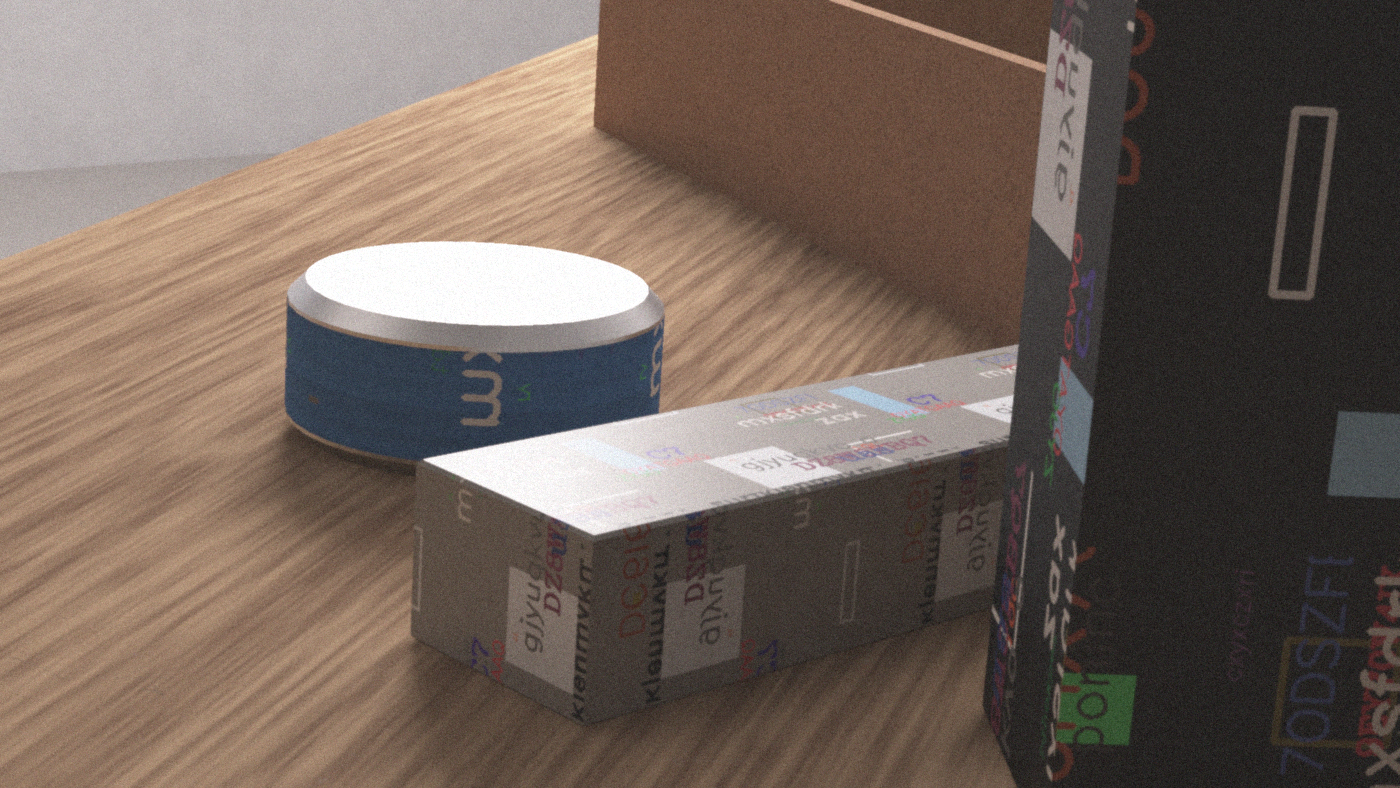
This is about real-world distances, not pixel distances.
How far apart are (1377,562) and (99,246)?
0.453 m

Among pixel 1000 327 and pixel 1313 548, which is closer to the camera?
pixel 1313 548

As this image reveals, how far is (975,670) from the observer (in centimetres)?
47.5

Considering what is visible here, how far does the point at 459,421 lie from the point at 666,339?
0.463 ft

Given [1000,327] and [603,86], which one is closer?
[1000,327]

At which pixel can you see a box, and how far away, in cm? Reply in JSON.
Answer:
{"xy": [716, 536], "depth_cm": 44.8}

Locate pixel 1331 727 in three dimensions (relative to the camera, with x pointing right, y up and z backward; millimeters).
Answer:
(97, -51, -399)

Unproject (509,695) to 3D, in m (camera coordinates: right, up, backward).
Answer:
(-0.033, -0.052, -0.450)

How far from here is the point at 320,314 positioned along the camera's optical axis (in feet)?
1.848

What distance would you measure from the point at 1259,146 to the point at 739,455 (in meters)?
0.135

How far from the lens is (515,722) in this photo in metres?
0.439

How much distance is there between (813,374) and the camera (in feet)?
2.174

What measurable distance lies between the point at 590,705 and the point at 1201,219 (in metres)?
0.134

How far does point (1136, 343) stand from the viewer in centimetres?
38.0

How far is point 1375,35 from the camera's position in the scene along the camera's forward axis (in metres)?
0.369

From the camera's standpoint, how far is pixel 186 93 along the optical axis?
13.979 feet

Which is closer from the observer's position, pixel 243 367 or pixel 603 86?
pixel 243 367

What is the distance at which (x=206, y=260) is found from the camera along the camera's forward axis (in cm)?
73.8
